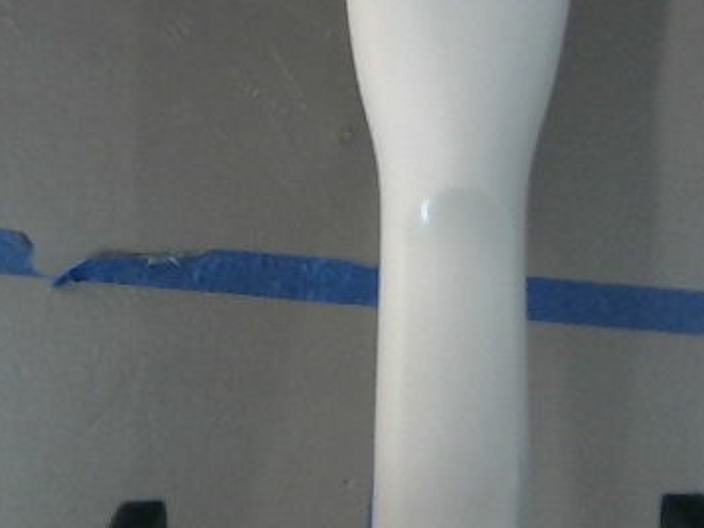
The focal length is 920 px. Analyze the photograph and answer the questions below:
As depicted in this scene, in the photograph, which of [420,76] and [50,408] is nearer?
[420,76]

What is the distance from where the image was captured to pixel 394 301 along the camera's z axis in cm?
14.9

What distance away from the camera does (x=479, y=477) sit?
145 mm

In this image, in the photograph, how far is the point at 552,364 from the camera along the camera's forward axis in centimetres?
20.6

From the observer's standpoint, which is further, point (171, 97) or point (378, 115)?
point (171, 97)

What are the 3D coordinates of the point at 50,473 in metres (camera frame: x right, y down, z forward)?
(-0.067, 0.047, 0.208)

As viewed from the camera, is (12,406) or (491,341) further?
(12,406)

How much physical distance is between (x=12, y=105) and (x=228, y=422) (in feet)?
0.275

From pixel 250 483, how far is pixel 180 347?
1.36 inches

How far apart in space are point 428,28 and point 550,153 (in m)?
0.064

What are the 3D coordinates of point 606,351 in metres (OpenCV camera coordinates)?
(0.056, 0.019, 0.207)

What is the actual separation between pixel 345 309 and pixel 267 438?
3.4 centimetres

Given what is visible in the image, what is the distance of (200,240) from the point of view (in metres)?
0.201

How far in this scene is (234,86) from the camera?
19.6 centimetres

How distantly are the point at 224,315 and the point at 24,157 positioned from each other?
5.5 centimetres

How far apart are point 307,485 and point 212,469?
0.071 feet

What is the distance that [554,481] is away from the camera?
0.211 metres

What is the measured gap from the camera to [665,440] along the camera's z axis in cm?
21.0

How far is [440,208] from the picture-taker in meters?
0.148

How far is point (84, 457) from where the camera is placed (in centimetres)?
20.8

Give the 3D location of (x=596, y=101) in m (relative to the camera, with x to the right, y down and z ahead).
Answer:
(0.053, -0.035, 0.198)
